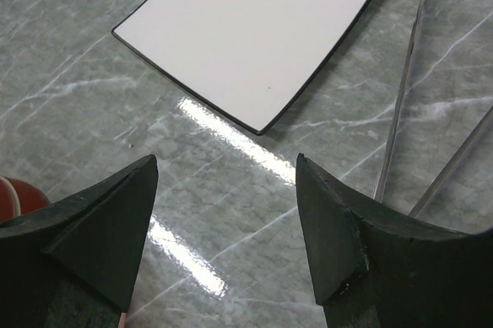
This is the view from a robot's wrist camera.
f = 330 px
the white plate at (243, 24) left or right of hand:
right
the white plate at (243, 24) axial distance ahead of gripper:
20.8 cm
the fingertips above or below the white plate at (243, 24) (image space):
below
